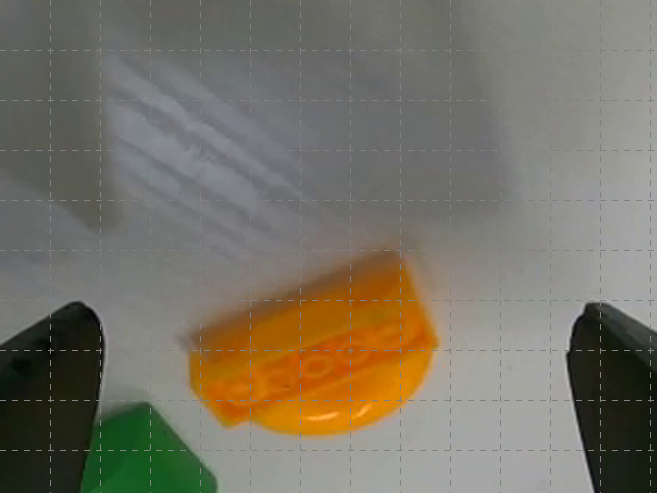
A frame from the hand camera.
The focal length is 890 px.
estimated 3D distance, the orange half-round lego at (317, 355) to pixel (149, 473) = 1.8 inches
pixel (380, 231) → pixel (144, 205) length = 1.7 inches
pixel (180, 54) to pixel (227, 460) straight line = 4.0 inches
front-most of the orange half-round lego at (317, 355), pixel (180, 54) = pixel (180, 54)
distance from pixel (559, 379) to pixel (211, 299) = 3.3 inches
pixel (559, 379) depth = 7.9 inches
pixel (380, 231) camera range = 6.6 inches
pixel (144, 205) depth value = 6.2 inches
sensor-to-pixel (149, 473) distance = 7.4 inches
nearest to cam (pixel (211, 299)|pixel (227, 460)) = pixel (211, 299)
